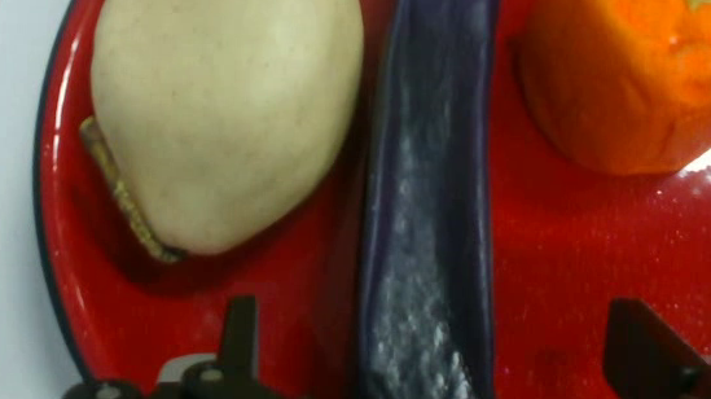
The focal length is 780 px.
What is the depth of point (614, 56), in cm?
19.4
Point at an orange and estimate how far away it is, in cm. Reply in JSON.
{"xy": [620, 56], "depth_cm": 19.3}
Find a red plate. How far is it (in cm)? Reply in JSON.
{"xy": [556, 258], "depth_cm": 22.7}
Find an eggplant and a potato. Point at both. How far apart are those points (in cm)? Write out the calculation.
Eggplant: pixel (426, 258), depth ≈ 19.9 cm
Potato: pixel (222, 77), depth ≈ 19.4 cm
Offset across the image ≈ 6.9 cm
Depth offset = 19.9 - 19.4 = 0.5 cm
Distance = √(offset across the image² + depth offset²) = √(6.9² + 0.5²) = 6.9 cm
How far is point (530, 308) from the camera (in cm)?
22.4
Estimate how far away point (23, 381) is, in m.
0.241
